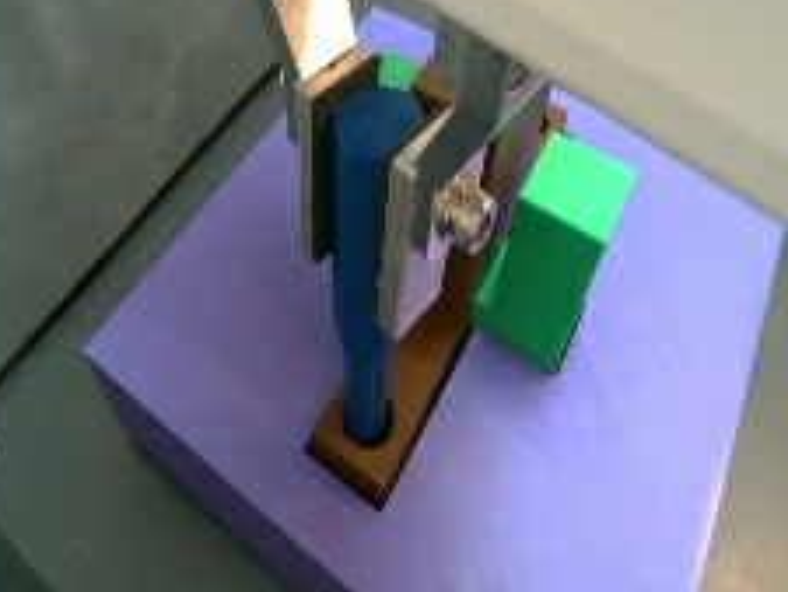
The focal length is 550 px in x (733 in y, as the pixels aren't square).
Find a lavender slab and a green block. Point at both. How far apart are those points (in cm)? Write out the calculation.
Lavender slab: at (530, 576), depth: about 18.1 cm
Green block: at (572, 201), depth: about 17.7 cm
Difference in the image plane: about 9.3 cm
Depth difference = 18.1 - 17.7 = 0.4 cm
Distance = sqrt(difference in the image plane^2 + depth difference^2) = sqrt(9.3^2 + 0.4^2) = 9.3 cm
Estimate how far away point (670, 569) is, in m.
0.180
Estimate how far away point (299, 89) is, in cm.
12.6
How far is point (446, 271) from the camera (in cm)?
20.0
